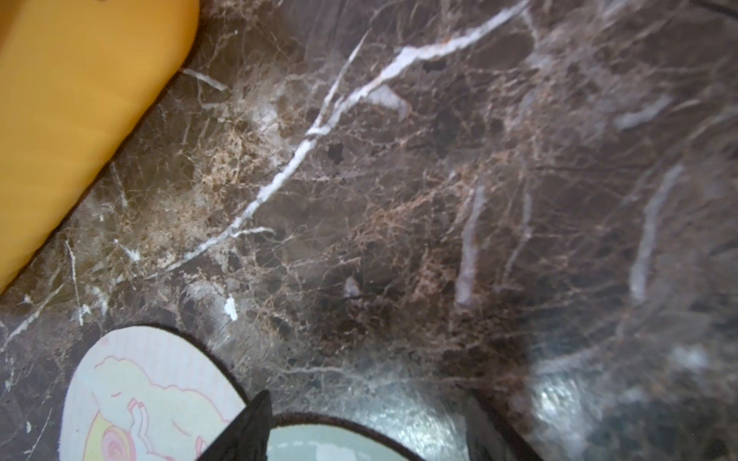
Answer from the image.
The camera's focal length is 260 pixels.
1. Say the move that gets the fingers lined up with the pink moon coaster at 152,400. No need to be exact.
left by 13 cm, down by 6 cm
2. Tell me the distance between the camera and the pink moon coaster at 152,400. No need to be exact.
15 cm
